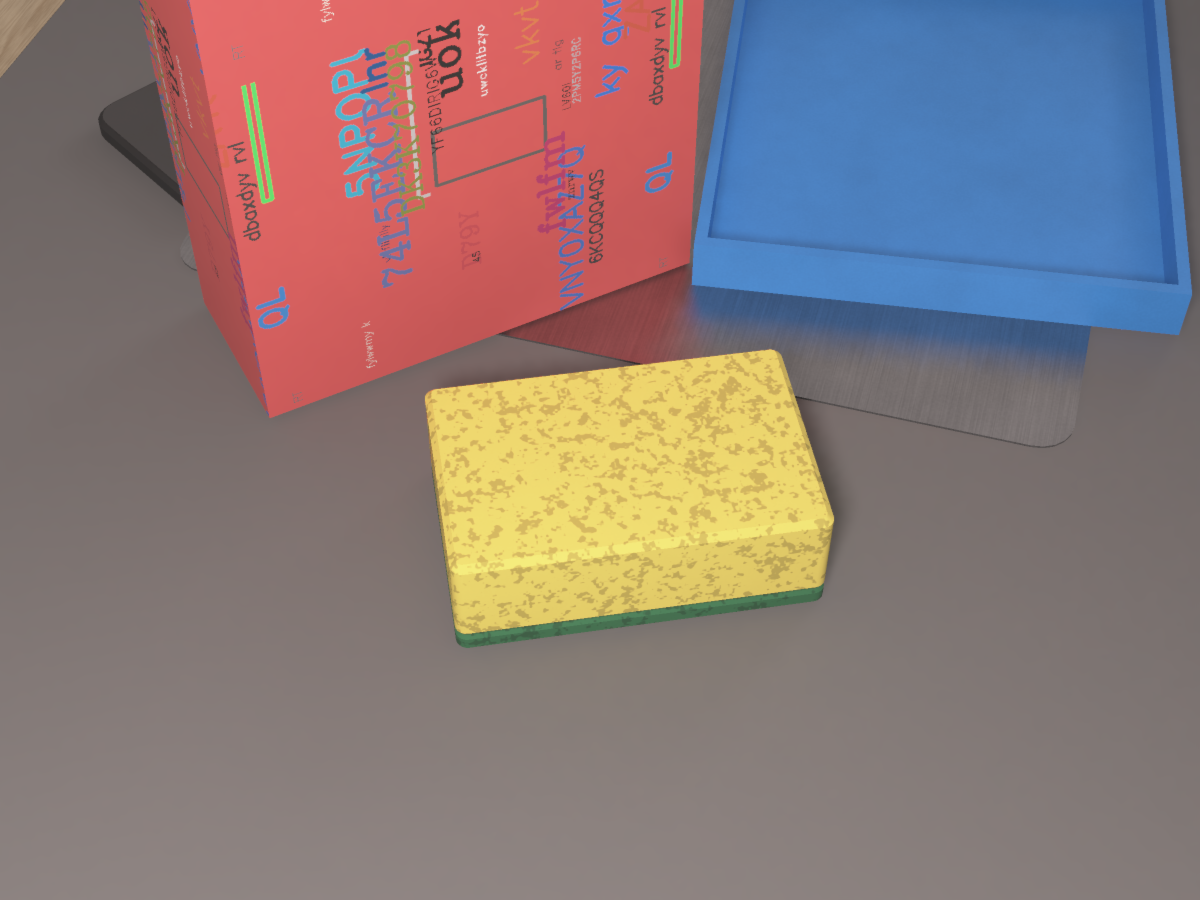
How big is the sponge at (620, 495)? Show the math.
True size: about 11.0 cm
Endpoints: (439, 520), (817, 469)
Size in the image = sqrt((817 - 439)^2 + (520 - 469)^2) = 381 px
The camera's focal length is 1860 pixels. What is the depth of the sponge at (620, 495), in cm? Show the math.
Distance from the camera = focal length * true size / size in the image = 1860 * 11.0 / 381 = 53.7 cm
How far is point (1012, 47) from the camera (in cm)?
73.1
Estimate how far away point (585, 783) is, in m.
0.515
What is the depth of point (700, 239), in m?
0.633
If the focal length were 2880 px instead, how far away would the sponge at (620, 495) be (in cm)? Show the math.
Distance from the camera = focal length * true size / size in the image = 2880 * 11.0 / 381 = 83.1 cm
